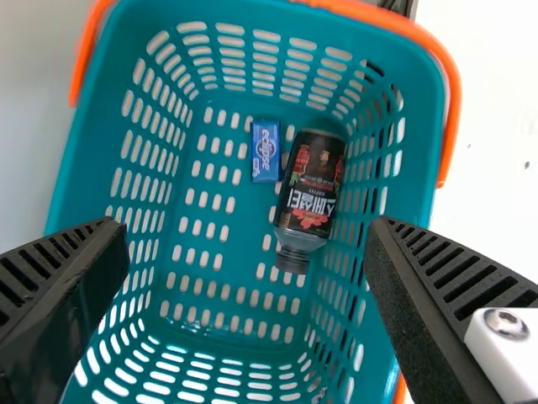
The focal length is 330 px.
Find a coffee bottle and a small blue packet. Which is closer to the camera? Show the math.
Coffee bottle: pixel (313, 180), depth ≈ 36.1 cm
Small blue packet: pixel (266, 151), depth ≈ 40.1 cm
Compare the depths: 36.1 < 40.1
Closer to the camera: coffee bottle
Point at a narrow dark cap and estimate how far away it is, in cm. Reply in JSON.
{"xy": [293, 260], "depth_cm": 37.1}
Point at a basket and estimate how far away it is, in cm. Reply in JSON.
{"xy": [231, 13], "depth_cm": 27.3}
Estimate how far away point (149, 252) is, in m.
0.373
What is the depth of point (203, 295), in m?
0.419
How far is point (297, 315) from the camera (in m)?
0.421
